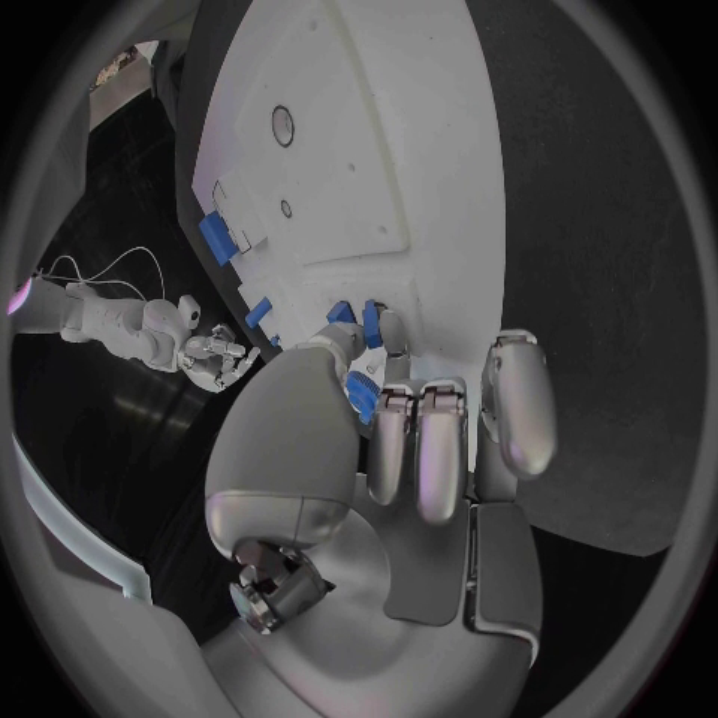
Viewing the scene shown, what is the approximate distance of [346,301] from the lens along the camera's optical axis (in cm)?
15.9

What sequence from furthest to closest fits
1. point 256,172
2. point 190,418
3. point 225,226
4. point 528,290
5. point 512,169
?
point 190,418 > point 225,226 > point 256,172 > point 528,290 > point 512,169

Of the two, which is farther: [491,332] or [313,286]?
[313,286]

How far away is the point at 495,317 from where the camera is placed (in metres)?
0.10

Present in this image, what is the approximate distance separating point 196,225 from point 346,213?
0.47m

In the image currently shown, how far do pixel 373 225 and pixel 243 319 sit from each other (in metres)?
0.53

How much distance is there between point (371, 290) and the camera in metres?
0.13

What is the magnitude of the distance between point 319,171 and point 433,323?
103 mm

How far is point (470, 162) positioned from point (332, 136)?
66 millimetres

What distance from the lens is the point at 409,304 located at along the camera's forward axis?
12.2cm

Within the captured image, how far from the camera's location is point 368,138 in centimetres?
7.1

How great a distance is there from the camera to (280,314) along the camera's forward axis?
0.848 feet

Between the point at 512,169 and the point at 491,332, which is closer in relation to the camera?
the point at 512,169

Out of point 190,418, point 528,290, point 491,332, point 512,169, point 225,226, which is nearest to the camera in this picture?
point 512,169

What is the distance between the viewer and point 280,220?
5.66 inches

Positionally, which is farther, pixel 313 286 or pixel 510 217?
pixel 313 286

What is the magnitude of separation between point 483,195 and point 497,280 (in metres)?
0.03

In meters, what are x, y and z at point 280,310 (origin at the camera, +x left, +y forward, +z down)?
(0.106, 0.251, -0.052)

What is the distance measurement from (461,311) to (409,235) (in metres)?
0.05

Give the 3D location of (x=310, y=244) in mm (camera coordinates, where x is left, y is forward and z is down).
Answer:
(39, 141, -70)

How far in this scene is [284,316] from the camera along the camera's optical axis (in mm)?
254

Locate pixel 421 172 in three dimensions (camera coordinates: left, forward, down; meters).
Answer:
(-0.027, 0.075, -0.068)

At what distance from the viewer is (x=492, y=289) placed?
89 millimetres
